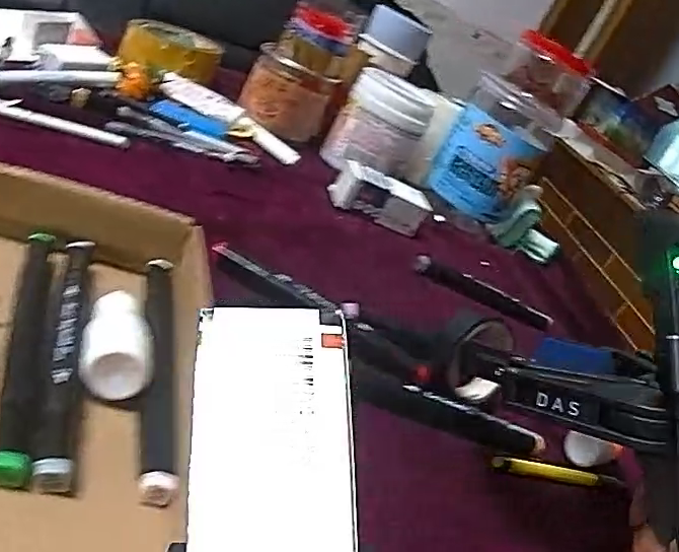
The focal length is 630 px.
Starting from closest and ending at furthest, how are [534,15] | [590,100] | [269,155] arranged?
[269,155] < [590,100] < [534,15]

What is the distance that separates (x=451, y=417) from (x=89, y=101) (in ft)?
1.208

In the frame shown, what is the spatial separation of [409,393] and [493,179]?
0.353 metres

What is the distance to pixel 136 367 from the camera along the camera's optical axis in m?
0.230

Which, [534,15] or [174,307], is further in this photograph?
[534,15]

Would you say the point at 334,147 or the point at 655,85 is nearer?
the point at 334,147

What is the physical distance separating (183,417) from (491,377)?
178 millimetres

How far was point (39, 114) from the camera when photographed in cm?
43.1

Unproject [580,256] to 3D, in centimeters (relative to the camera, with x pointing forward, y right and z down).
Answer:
(139.8, 56.7, -6.4)

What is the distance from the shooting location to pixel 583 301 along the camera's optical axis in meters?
0.647

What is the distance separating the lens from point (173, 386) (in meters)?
0.249

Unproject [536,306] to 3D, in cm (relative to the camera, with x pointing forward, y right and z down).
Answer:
(59.3, 19.4, 2.5)

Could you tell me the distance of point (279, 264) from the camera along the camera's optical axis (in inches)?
16.15

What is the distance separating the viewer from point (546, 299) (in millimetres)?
614

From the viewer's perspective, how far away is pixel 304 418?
0.101 meters

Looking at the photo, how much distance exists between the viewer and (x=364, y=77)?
0.607 meters

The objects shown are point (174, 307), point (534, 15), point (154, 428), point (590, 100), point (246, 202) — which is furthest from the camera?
point (534, 15)

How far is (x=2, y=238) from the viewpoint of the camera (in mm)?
289

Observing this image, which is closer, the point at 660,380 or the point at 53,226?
the point at 660,380

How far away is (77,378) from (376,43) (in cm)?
57.9

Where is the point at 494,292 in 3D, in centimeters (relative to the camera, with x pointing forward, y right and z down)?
(53.4, 13.5, 1.1)

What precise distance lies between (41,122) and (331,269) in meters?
0.243

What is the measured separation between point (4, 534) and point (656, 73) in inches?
73.67
